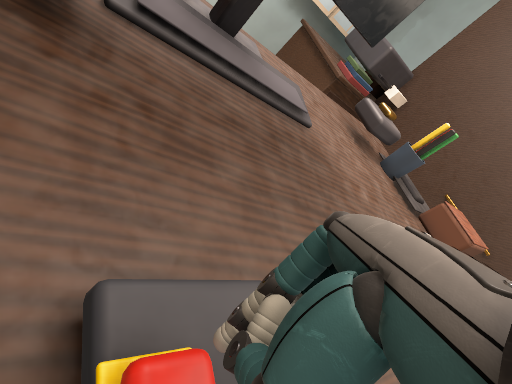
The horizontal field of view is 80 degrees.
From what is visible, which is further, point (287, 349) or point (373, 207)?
point (373, 207)

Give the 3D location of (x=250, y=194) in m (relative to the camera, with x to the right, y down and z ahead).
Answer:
(-0.007, 0.003, 0.387)

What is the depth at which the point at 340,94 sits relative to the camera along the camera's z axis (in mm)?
2002

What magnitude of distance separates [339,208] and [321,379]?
0.52 m

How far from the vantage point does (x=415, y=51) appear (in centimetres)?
304.4

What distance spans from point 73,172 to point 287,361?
224 mm

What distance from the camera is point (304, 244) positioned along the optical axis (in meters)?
0.12

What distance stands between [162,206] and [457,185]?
2.02 meters

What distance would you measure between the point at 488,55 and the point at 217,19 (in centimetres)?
201.5

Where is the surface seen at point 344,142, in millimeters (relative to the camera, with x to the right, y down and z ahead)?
(254, -142, 878)

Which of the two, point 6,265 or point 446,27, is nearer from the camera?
point 6,265

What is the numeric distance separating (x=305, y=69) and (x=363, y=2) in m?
1.57

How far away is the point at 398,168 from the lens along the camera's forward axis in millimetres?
1004

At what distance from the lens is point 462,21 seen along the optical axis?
9.153 feet

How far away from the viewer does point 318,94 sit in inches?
39.31

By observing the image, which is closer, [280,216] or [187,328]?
[187,328]

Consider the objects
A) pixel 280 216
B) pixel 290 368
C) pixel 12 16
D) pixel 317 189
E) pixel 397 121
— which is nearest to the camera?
pixel 290 368

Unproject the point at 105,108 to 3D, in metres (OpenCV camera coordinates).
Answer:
(-0.145, -0.081, 0.295)

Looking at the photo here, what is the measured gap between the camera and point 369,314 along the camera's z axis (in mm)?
70

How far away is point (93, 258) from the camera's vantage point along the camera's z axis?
0.682ft

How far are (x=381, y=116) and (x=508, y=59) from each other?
148.8cm

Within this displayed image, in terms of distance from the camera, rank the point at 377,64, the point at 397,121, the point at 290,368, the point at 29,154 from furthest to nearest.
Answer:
the point at 397,121 → the point at 377,64 → the point at 29,154 → the point at 290,368

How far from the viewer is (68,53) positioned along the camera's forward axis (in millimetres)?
303
